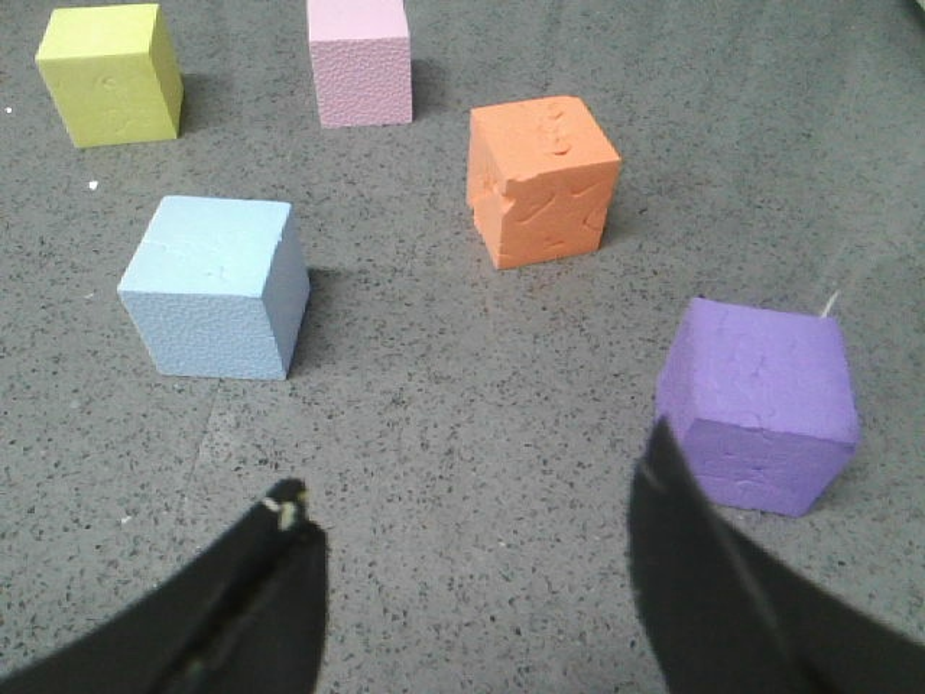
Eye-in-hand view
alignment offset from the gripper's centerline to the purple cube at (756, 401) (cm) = right by 10.4 / down by 4.4
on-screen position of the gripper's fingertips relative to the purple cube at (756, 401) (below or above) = below
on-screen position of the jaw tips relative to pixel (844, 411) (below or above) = below
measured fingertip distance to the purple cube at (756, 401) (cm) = 17.7
